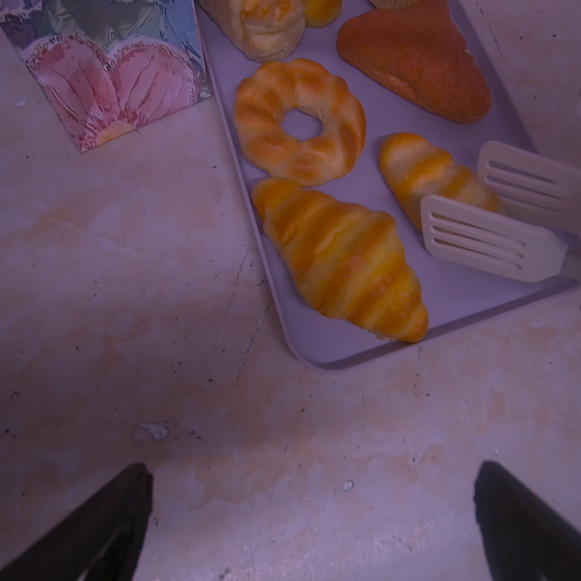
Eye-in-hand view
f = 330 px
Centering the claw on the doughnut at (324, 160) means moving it 1.2 cm right and 5.9 cm up.
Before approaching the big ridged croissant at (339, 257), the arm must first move 1.9 cm right and 1.3 cm up.
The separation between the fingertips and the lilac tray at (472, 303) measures 21.7 cm.
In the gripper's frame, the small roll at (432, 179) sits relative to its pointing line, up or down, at 4.6 cm up.
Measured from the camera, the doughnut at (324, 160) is 24.9 cm away.
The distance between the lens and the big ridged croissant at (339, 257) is 20.6 cm.
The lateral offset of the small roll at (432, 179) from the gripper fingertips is 9.4 cm right.
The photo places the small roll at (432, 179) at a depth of 25.4 cm.
